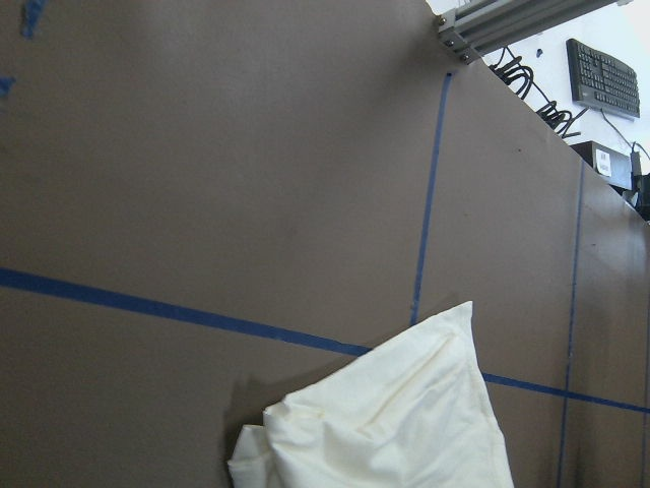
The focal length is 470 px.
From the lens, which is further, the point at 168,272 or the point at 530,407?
the point at 530,407

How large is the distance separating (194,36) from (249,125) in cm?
7.5

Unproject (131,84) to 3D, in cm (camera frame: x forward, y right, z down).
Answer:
(31.8, -13.1, -10.9)

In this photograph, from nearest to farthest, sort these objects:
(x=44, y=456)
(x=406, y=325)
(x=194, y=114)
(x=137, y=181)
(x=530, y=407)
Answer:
(x=44, y=456)
(x=137, y=181)
(x=194, y=114)
(x=406, y=325)
(x=530, y=407)

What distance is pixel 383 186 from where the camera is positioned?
480 mm

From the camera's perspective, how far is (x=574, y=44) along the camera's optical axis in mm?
1081

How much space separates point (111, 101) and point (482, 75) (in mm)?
492

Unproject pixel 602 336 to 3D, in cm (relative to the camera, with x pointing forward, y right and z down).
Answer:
(85.1, 50.1, 16.1)

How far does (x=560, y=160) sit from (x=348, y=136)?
487 mm

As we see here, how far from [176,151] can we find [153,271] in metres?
0.086

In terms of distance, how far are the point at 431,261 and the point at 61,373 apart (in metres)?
0.373

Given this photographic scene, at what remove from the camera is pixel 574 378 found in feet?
2.487

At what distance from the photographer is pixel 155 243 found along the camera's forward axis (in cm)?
32.1

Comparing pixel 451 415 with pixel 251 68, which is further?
pixel 451 415

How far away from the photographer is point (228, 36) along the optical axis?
0.371m

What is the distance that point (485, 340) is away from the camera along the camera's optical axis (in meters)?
0.591

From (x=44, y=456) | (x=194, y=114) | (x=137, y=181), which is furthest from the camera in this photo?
(x=194, y=114)

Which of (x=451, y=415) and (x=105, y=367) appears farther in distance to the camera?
(x=451, y=415)

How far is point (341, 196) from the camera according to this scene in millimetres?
440

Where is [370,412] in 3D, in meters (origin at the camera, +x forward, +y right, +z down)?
(0.433, 0.041, 0.152)

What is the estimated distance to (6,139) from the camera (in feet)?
0.881

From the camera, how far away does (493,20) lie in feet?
1.699

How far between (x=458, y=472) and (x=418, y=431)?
0.096 meters
